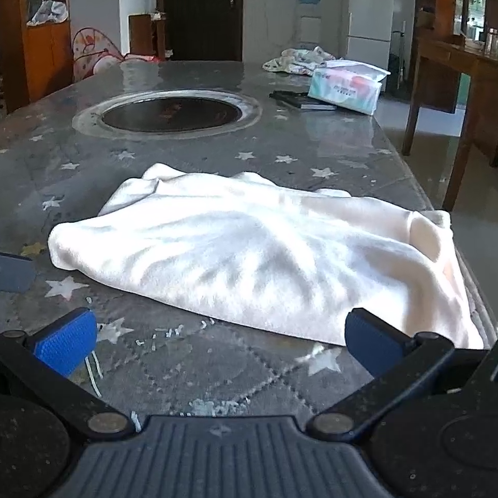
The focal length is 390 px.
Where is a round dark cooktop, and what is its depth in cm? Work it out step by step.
Position in the image: (178, 112)
Endpoints: (102, 119), (239, 110)
Size in pixels = √((239 − 102)² + (119 − 110)²) = 137 px
True size ≈ 23.0 cm
Depth = focal length × true size ÷ size in pixels = 390 × 23.0 ÷ 137 = 65.5 cm
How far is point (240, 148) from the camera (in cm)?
46.5
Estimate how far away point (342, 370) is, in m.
0.189
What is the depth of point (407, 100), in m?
3.675
